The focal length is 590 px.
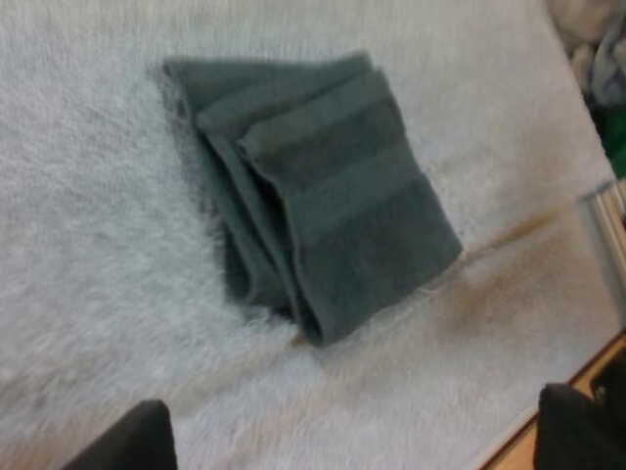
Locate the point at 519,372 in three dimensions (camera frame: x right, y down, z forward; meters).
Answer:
(0.150, 0.098, 0.463)

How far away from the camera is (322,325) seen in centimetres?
33.9

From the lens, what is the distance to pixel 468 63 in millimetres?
541

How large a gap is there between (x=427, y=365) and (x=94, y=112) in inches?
10.16

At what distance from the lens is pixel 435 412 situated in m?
0.39

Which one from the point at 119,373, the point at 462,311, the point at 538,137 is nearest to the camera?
the point at 119,373

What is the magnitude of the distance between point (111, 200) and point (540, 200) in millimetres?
402

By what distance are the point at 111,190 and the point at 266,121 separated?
10.3 cm

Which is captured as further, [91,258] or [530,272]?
[530,272]

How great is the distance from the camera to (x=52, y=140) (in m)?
0.29

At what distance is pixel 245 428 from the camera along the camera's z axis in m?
0.31

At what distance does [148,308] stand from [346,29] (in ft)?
0.87

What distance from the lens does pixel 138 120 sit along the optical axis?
0.33 metres

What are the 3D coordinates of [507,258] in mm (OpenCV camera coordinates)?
(150, 11, 495)

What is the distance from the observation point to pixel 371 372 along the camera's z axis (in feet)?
1.22

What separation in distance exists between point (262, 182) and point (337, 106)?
0.310ft

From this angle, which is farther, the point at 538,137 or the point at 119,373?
the point at 538,137

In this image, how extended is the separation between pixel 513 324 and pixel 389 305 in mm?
142

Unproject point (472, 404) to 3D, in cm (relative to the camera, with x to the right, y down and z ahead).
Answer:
(10.3, 11.1, 41.8)

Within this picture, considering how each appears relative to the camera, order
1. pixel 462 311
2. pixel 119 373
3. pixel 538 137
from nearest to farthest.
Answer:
pixel 119 373, pixel 462 311, pixel 538 137

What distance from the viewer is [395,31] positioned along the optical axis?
1.586 feet

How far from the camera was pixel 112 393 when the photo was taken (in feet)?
0.90
